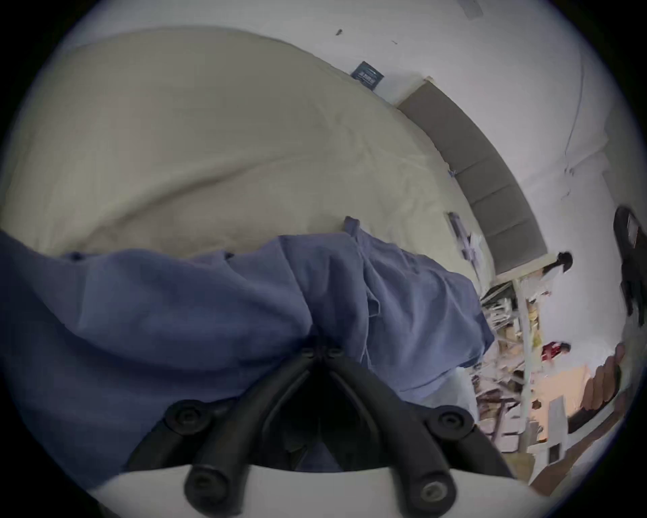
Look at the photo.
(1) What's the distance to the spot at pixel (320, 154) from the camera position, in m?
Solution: ~0.194 m
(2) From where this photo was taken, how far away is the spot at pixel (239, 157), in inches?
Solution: ~5.2 in
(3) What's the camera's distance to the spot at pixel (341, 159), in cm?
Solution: ~21.6 cm
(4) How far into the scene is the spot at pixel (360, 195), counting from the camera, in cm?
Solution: ~21.5 cm
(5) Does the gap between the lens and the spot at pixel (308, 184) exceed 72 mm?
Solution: Yes
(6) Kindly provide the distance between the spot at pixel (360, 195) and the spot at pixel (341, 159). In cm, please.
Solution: ~5.3 cm
